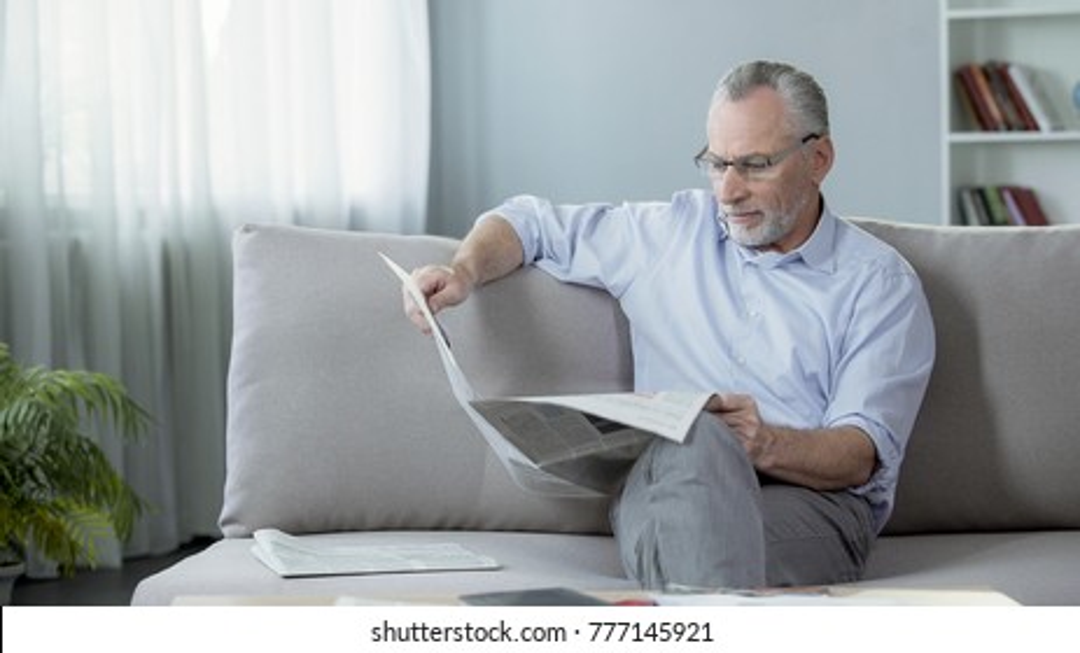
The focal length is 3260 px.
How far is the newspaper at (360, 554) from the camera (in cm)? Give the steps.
Edges: (250, 549), (500, 568)
Real size ≈ 30.8 cm
Apparent size = √((500 - 250)² + (568 - 549)²) = 251 px
Depth = focal length · real size / apparent size = 3260 · 30.8 / 251 = 400.0 cm
